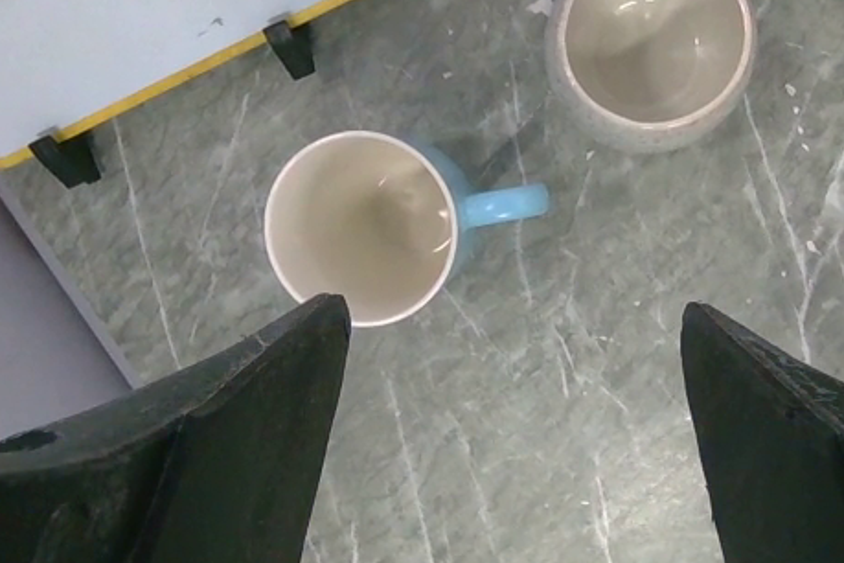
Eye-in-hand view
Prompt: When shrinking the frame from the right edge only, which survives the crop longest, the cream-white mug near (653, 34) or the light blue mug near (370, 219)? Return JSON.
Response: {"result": "the light blue mug"}

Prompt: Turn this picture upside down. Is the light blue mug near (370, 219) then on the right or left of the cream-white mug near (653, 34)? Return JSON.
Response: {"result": "right"}

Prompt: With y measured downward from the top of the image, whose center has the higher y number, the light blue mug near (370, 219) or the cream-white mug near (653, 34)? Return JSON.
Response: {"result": "the light blue mug"}

